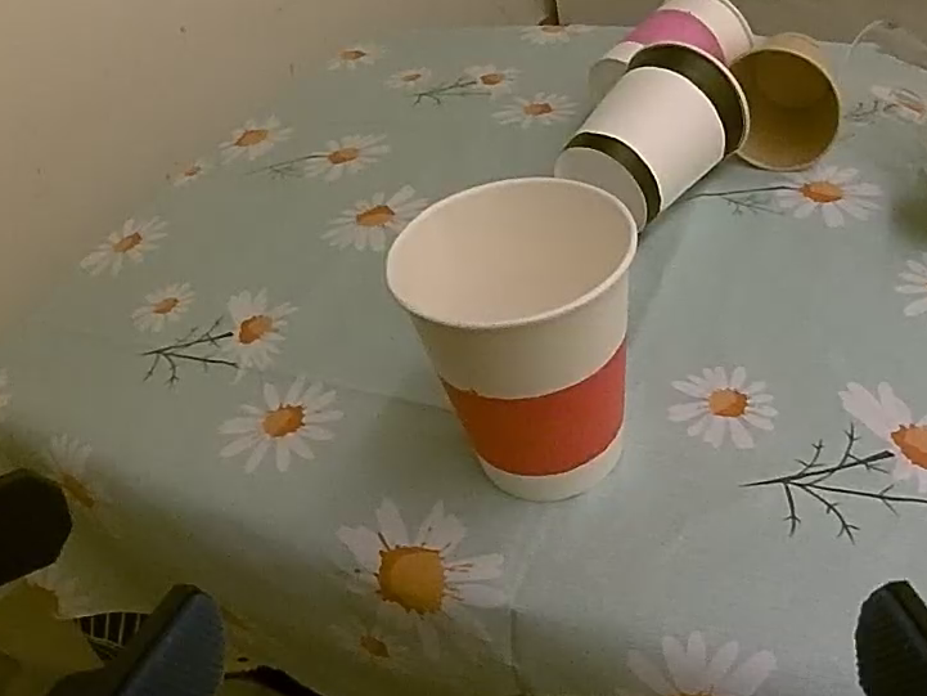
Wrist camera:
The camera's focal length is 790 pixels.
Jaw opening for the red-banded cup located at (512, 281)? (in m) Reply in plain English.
It measures about 0.060 meters.
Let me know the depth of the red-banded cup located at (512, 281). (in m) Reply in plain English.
Maybe 0.248 meters.
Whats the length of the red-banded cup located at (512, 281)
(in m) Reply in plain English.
That's around 0.100 meters.
